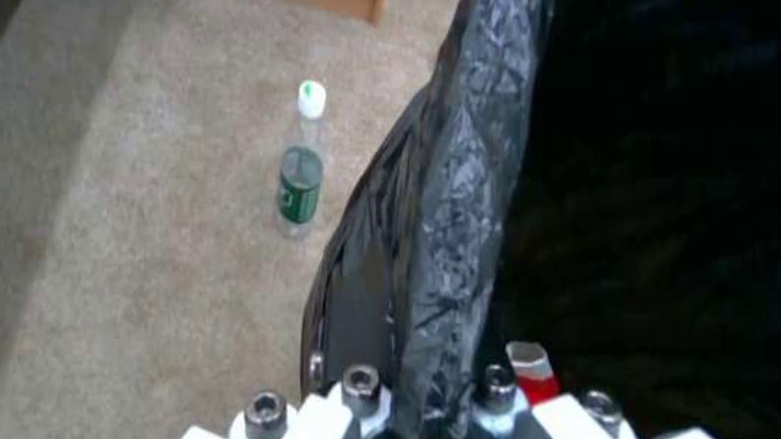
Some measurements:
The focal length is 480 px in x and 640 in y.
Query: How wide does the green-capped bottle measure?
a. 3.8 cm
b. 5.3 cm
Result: b
